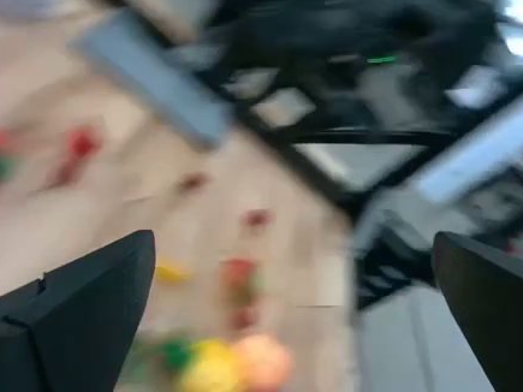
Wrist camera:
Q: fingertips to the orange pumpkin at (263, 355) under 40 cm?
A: Yep.
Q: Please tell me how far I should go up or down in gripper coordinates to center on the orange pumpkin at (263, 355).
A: Down: 21.8 cm.
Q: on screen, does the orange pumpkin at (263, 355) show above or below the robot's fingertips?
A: Below.
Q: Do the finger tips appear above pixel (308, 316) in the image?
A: Yep.
